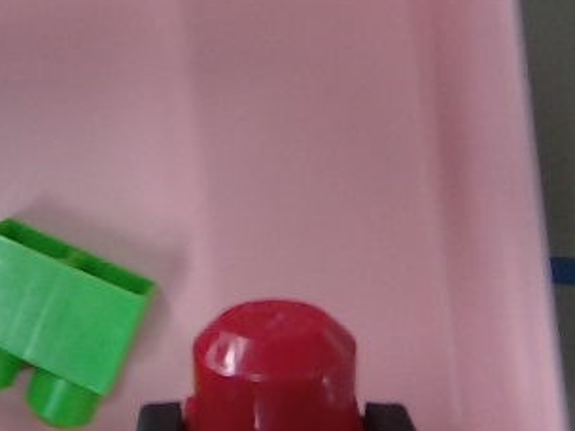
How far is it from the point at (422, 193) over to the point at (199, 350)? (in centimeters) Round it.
Roughly 21cm in a straight line.
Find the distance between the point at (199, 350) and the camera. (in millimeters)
Estimated at 141mm.
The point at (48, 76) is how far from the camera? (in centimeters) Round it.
It's 33cm away.
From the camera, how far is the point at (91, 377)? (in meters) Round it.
0.31m from the camera.
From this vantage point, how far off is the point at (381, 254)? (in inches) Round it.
The point at (381, 254) sits about 13in away.
